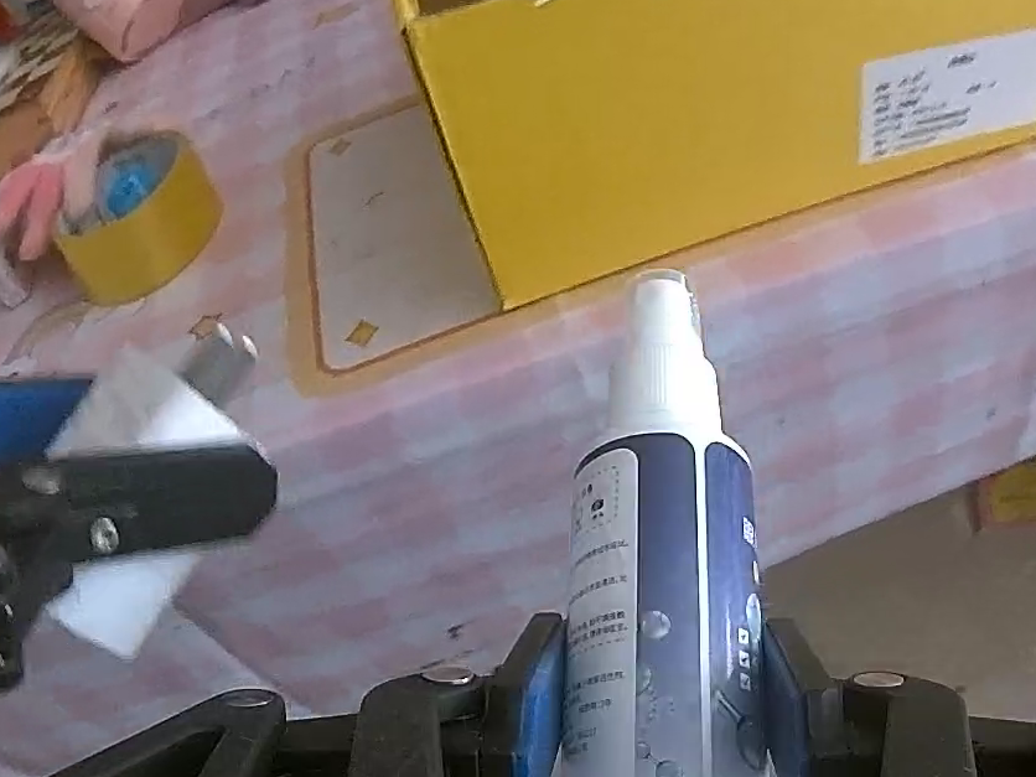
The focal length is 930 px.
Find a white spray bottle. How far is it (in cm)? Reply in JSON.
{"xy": [663, 618], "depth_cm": 12.2}
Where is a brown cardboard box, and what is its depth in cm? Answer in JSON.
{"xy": [51, 104], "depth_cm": 52.7}
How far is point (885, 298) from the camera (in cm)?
33.8
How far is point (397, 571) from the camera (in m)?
0.370
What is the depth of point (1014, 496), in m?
1.108
